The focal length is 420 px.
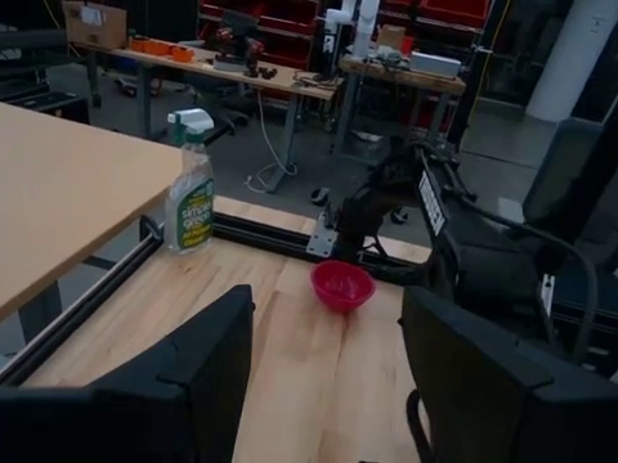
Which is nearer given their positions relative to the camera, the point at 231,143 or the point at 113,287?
the point at 113,287

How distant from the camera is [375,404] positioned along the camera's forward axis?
59.5 centimetres

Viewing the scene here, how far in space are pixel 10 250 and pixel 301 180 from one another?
2.80 metres

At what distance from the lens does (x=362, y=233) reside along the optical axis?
0.84 m

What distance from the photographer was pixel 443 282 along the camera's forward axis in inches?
12.64

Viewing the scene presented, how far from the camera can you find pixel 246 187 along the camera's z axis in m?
3.13

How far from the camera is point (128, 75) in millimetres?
4291

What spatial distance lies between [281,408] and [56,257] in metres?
0.45

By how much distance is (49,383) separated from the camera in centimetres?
52.0

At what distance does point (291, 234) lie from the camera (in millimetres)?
931

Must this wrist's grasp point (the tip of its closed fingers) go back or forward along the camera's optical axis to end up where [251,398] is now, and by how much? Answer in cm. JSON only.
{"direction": "forward", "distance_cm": 45.7}

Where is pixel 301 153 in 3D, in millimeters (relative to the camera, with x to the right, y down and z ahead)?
(-68, -732, 3932)

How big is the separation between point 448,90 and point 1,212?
254.1cm

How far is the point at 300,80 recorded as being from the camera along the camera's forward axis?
3013mm

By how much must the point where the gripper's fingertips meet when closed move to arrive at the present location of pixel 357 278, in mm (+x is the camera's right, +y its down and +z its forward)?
(83, 68, 679)

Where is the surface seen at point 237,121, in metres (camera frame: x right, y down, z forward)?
(-0.744, -1.144, 4.325)

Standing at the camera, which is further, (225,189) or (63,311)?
(225,189)

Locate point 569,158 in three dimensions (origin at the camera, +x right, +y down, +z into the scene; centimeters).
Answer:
(115.5, -32.2, 186.2)

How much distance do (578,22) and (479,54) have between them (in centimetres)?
181.0

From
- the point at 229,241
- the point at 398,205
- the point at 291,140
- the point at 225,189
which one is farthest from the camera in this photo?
the point at 291,140

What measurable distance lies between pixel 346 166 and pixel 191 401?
3.88 metres

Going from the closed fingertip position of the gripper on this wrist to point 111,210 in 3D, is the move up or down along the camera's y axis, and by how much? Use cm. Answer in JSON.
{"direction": "up", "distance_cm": 6.4}

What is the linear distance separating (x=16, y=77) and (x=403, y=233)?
314.0 cm

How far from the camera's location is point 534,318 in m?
0.31

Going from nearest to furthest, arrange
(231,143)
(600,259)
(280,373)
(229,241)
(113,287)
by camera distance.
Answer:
(280,373) → (113,287) → (229,241) → (600,259) → (231,143)

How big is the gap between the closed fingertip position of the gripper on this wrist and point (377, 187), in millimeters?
469
